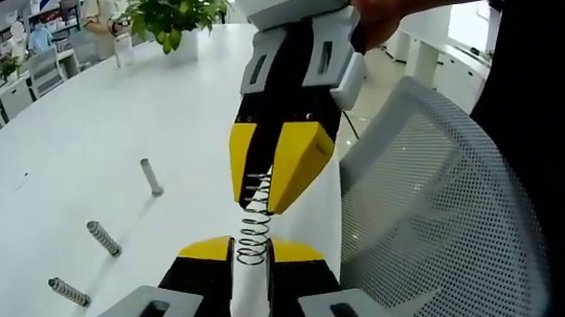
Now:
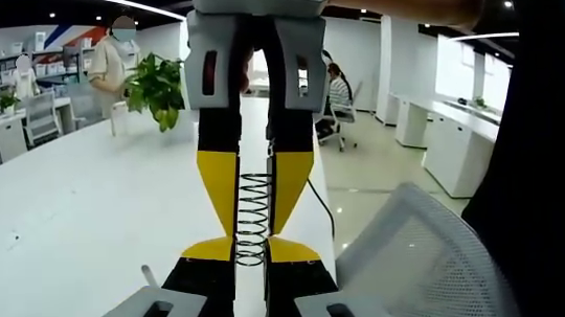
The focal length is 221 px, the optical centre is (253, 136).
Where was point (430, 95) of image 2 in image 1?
[442, 38]
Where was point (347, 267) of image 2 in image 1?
[352, 167]
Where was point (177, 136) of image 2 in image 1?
[182, 57]
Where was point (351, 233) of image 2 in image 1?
hidden
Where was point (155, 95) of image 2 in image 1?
[156, 18]
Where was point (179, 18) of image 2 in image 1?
out of view
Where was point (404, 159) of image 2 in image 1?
hidden
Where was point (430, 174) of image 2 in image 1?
hidden
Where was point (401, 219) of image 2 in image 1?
[404, 113]
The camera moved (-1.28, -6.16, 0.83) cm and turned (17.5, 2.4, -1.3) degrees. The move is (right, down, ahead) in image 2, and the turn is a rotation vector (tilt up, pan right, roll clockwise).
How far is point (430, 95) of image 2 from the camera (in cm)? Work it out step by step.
Same point in image 1: (442, 38)
Lens distortion: too large to triangulate
Depth: about 368.7 cm
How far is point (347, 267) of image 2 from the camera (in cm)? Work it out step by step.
Same point in image 1: (352, 167)
Lens distortion: too large to triangulate
Depth: about 27.6 cm
